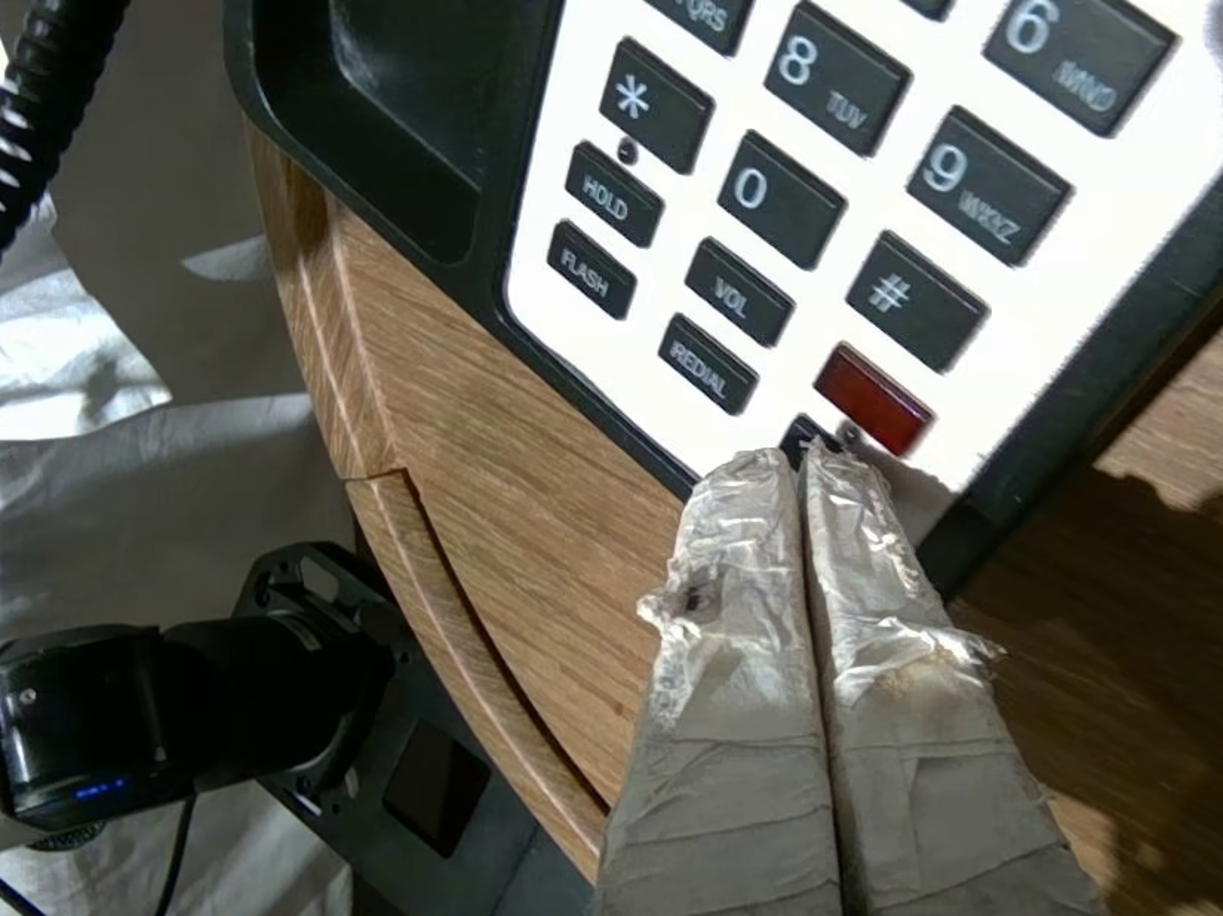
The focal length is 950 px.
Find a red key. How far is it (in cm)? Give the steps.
Pixel: (873, 400)
Edges: (825, 365), (918, 439)
Size in the image = sqrt((918 - 825)^2 + (439 - 365)^2) = 119 px
Physical size ≈ 1.5 cm
Depth = focal length * physical size / size in the image = 950 * 1.5 / 119 = 12.0 cm
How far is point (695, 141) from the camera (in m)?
0.12
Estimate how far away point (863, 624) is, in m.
0.09
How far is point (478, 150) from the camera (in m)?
0.15
